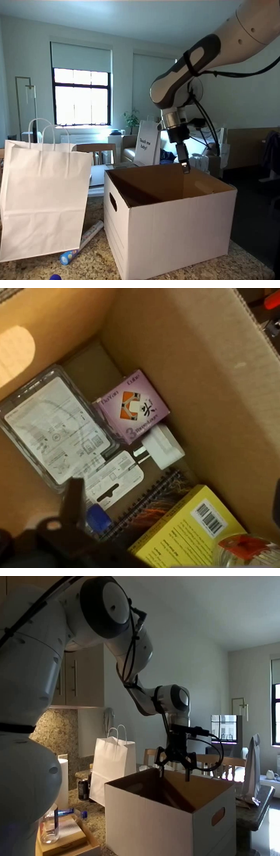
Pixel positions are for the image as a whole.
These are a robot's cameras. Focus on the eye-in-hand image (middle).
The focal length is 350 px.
1. How wide is the purple cube box located at x=134, y=405, so I know how far to open the claw?
7cm.
2. Checking: how far is the purple cube box located at x=134, y=405 from my camera right now?
39cm.
3. How far is the blue bottle cap located at x=98, y=519 away from the yellow box located at x=192, y=530?
12cm.
4. distance from camera to the blue bottle cap located at x=98, y=519?
40cm.
5. Give an estimate of the distance between the purple cube box located at x=134, y=405 and the white plug located at x=162, y=446.
6cm.
